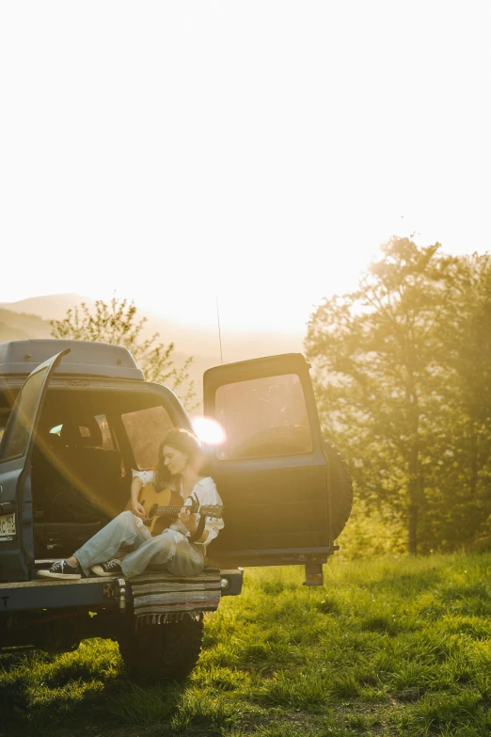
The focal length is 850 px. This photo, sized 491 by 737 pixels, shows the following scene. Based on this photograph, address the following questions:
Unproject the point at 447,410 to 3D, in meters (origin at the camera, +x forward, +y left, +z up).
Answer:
(20.38, -4.86, -1.02)

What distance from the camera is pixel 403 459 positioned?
2111 centimetres

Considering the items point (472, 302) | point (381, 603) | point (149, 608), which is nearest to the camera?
point (149, 608)

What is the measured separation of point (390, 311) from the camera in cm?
2128

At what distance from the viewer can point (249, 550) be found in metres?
5.77

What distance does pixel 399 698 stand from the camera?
5.26 meters

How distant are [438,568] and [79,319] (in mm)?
12985

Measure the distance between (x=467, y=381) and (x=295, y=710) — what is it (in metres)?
15.6

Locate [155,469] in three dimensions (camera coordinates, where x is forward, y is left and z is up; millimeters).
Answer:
(5883, 625, -700)

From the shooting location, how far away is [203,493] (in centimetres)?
555

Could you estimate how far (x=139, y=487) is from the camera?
5816 mm

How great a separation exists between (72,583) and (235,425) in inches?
67.1

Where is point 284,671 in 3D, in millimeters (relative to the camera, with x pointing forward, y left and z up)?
(5965, -275, -2137)

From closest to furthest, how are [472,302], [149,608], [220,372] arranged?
1. [149,608]
2. [220,372]
3. [472,302]

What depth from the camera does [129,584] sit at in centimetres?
511

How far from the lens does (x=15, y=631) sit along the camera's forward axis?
546cm

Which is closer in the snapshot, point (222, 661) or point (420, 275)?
point (222, 661)

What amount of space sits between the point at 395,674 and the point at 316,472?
142 cm

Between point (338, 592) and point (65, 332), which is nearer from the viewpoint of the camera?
point (338, 592)

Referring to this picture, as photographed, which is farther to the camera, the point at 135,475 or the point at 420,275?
the point at 420,275

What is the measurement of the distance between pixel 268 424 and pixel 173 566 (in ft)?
4.63

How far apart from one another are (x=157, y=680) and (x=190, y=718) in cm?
97

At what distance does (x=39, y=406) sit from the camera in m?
5.09
